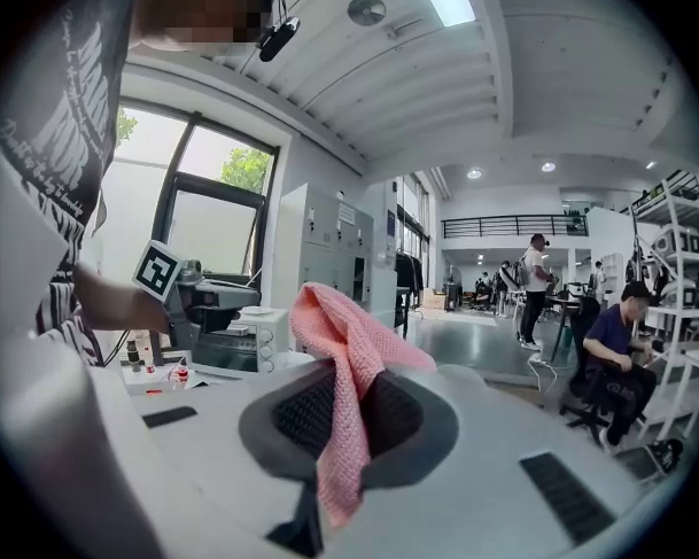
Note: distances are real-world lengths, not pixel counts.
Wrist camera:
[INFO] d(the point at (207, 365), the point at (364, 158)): 8.7 feet.
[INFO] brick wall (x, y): No brick wall visible.
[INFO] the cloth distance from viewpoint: 0.3 feet.
